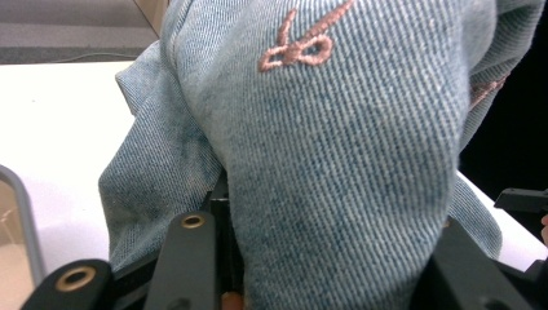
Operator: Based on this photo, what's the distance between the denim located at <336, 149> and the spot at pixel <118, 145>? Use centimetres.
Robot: roughly 33.4 cm
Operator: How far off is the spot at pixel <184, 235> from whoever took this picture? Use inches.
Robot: roughly 2.7 in
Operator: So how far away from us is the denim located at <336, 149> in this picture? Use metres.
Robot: roughly 0.060 m
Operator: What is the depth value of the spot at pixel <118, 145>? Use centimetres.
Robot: roughly 33.0 cm
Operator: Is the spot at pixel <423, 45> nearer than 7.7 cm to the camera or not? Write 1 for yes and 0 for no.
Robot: 1
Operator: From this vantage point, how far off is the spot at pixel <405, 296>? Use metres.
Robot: roughly 0.061 m
